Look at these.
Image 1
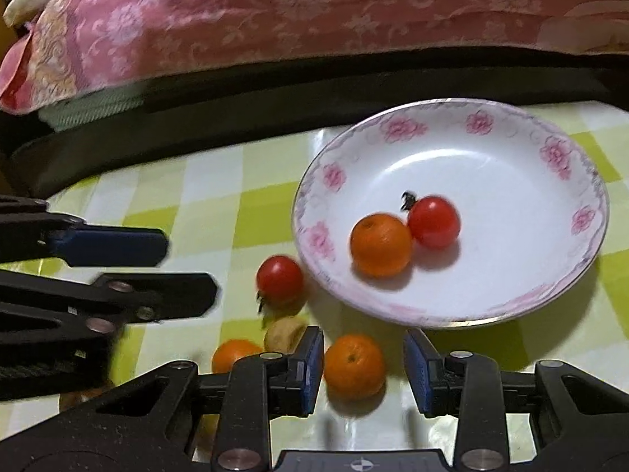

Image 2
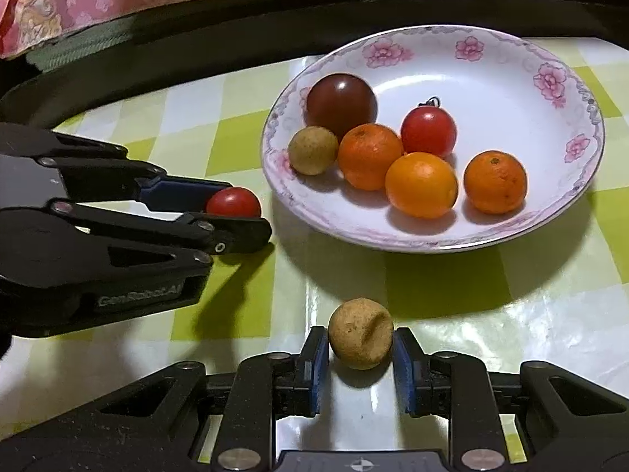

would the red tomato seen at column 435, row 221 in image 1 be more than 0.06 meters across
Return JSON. {"estimate": false}
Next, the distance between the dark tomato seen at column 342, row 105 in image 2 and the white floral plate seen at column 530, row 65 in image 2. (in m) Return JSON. {"estimate_m": 0.125}
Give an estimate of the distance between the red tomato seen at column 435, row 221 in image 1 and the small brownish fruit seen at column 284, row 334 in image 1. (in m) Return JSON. {"estimate_m": 0.099}
